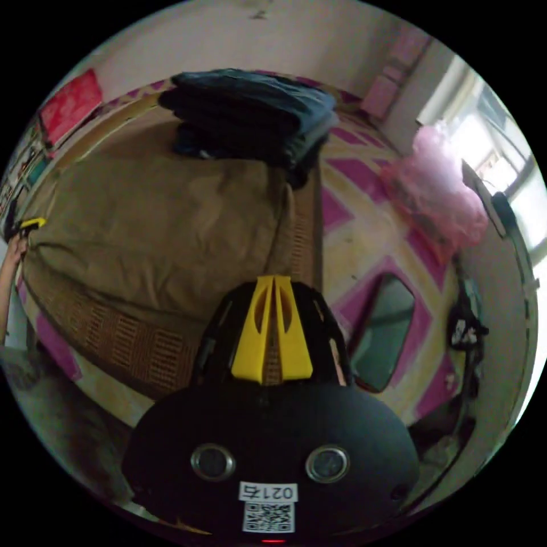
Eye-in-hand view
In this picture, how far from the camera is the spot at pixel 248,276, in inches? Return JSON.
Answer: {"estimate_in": 11.9}
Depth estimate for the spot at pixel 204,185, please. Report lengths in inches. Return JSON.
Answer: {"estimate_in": 13.4}
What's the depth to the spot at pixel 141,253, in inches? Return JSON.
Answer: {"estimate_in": 10.8}
